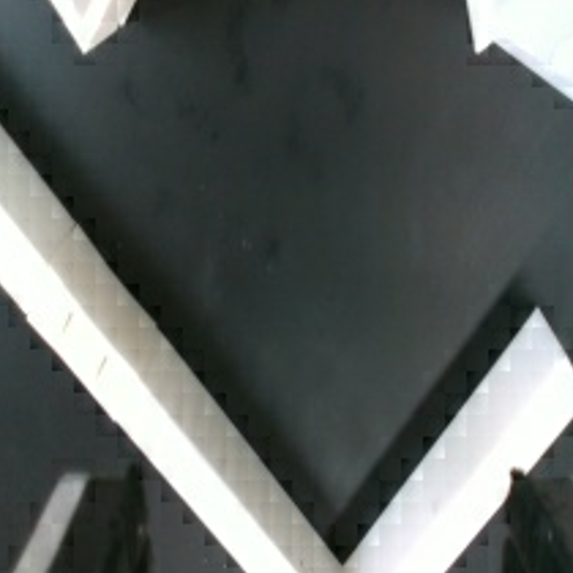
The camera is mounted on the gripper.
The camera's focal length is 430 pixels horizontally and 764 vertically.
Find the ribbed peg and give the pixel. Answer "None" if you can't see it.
None
From where this photo was taken, how far away is the dark tabletop near (x=287, y=225)? Answer "None" if you can't see it.
23.0 centimeters
i need the depth for the point at (x=356, y=478)
27.1 centimeters
Could you estimate how far the point at (x=470, y=206) is from the camera?
22.6 centimeters
Locate a white rail and estimate the distance from the camera (cm). Answer "None" if you can't see it.
(x=151, y=361), 22.8 centimeters
